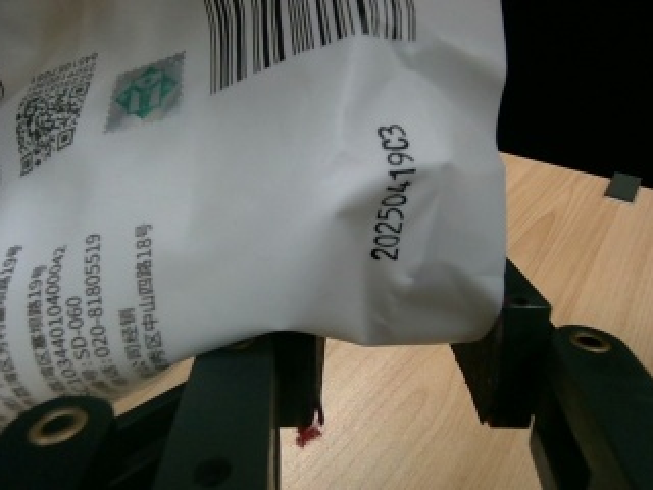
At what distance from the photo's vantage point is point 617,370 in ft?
0.197

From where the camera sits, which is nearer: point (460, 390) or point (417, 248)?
point (417, 248)

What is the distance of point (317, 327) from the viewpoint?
0.066 meters

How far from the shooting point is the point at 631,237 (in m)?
0.295

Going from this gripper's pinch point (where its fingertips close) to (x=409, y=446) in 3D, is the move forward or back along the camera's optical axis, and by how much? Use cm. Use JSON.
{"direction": "forward", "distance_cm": 7.0}

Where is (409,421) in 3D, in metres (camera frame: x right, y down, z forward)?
(0.036, 0.077, 0.192)

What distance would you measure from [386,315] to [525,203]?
30.8cm

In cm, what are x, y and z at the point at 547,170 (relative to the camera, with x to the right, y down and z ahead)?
(19.1, -6.4, 37.4)

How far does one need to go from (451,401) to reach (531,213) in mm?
182

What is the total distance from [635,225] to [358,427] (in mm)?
253

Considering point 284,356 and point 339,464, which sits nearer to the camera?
point 284,356

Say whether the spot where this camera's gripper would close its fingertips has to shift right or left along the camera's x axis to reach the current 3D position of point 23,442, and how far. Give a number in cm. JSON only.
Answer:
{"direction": "left", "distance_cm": 4.8}

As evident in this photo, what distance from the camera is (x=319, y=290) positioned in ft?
0.207

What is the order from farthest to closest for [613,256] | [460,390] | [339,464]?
1. [613,256]
2. [460,390]
3. [339,464]

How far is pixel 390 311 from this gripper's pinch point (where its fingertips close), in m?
0.048

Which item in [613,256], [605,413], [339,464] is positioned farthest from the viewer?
[613,256]

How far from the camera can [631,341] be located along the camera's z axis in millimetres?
222

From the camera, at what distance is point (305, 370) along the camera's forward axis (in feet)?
0.241

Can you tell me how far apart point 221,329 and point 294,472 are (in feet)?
0.444

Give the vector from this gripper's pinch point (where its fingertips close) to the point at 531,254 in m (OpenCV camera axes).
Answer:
(0.120, -0.002, 0.172)

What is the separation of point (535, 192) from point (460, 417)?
0.729 feet

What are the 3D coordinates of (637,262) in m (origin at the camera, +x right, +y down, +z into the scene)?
(0.199, 0.011, 0.274)

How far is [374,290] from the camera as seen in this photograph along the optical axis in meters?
0.064

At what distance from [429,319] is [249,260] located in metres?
0.029

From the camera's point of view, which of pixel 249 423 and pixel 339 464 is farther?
pixel 339 464

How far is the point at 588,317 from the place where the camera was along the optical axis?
9.35 inches

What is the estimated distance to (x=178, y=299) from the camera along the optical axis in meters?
0.068
